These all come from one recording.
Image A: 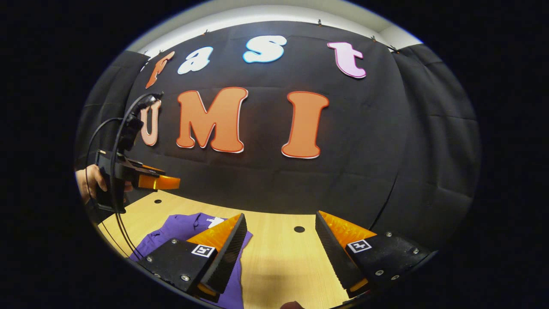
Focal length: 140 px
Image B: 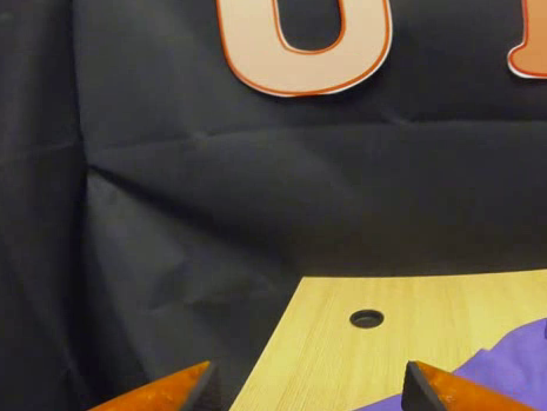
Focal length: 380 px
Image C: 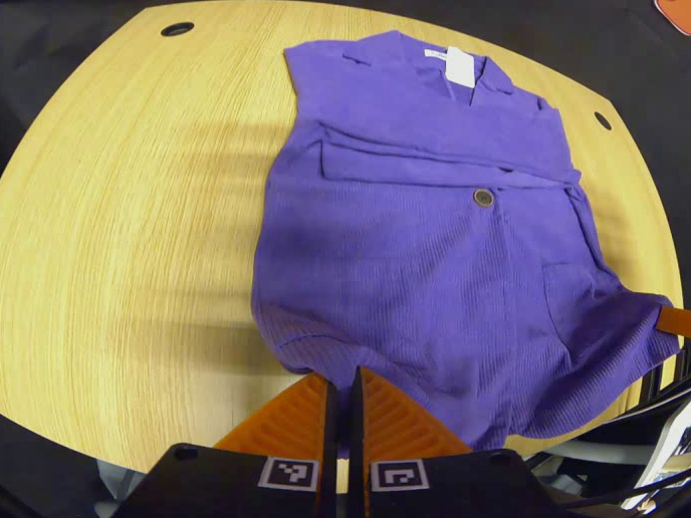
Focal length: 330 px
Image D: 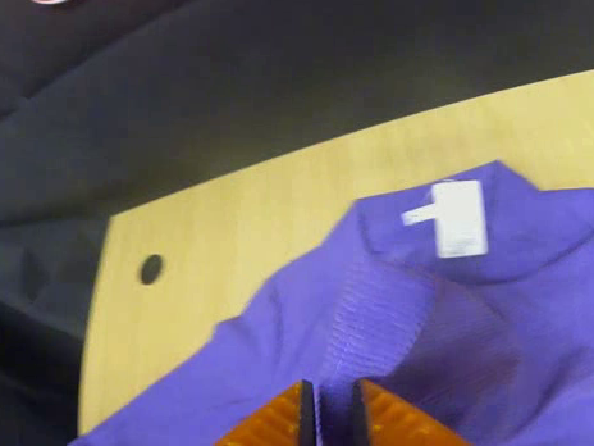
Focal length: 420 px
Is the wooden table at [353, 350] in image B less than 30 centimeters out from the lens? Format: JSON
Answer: {"answer": false}
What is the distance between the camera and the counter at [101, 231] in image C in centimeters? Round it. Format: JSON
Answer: {"answer_cm": 24}
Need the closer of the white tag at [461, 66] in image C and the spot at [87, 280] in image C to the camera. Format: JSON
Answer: {"answer": "spot at [87, 280] in image C"}
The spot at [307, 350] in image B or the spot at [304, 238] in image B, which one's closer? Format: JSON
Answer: {"answer": "spot at [307, 350] in image B"}
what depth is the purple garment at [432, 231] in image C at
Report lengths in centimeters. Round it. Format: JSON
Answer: {"answer_cm": 30}
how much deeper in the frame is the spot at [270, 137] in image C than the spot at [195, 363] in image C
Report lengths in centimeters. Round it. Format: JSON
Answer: {"answer_cm": 8}
